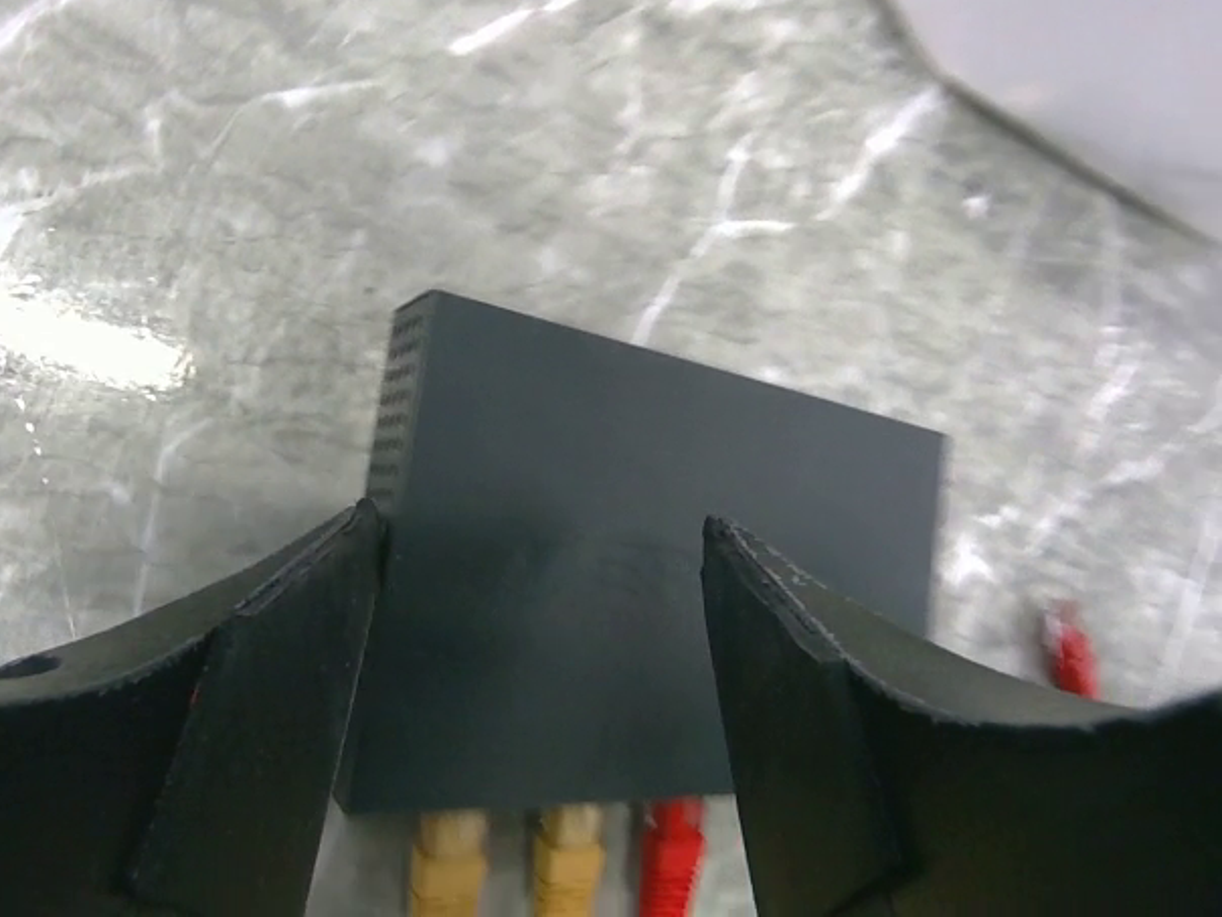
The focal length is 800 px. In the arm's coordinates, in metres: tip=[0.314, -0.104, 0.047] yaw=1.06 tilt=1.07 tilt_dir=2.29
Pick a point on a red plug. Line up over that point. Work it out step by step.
Red plug: at (670, 837)
Going straight down, the gripper lands at: (512, 529)
Error right in the image ≈ 0.049 m
Error up in the image ≈ -0.073 m
Image right, in the arm's axes = (cos(yaw), sin(yaw)) = (cos(1.06), sin(1.06)) = (0.489, 0.872)
Image up, in the arm's axes = (-sin(yaw), cos(yaw)) = (-0.872, 0.489)
Move = error right × image right + error up × image up = 0.049 × (0.489, 0.872) + (-0.073) × (-0.872, 0.489) = (0.088, 0.007) m
Target = tip + move = (0.314, -0.104) + (0.088, 0.007) = (0.402, -0.097) m
Distance to move = √(0.088² + 0.007²) = 0.088 m
Lined up already (within 0.02 m)? 0.088 ≥ 0.02, so no
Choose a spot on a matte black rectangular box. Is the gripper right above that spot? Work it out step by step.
Matte black rectangular box: at (549, 470)
Going straight down, the gripper lands at: (512, 529)
Error right in the image ≈ 0.008 m
Error up in the image ≈ 0.012 m
Image right, in the arm's axes = (cos(yaw), sin(yaw)) = (cos(1.06), sin(1.06)) = (0.489, 0.872)
Image up, in the arm's axes = (-sin(yaw), cos(yaw)) = (-0.872, 0.489)
Move = error right × image right + error up × image up = 0.008 × (0.489, 0.872) + 0.012 × (-0.872, 0.489) = (-0.007, 0.013) m
Target = tip + move = (0.314, -0.104) + (-0.007, 0.013) = (0.307, -0.091) m
Distance to move = √((-0.007)² + 0.013²) = 0.015 m
Lined up (within 0.02 m)? 0.015 < 0.02, so yes
